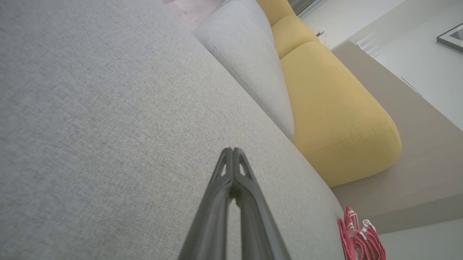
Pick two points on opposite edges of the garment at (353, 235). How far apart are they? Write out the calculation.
Physical size ≈ 8.4 cm
Opposite edges: (341, 238), (375, 231)
Apparent size = √((375 - 341)² + (238 - 231)²) = 35 px
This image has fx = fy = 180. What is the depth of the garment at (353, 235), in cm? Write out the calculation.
Distance from the camera = focal length × physical size / apparent size = 180 × 8.4 / 35 = 43.2 cm
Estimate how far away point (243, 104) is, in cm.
37.7
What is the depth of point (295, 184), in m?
0.377
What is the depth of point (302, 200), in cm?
36.7
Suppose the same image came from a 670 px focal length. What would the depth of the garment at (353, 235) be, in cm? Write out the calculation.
Distance from the camera = focal length × physical size / apparent size = 670 × 8.4 / 35 = 160.8 cm
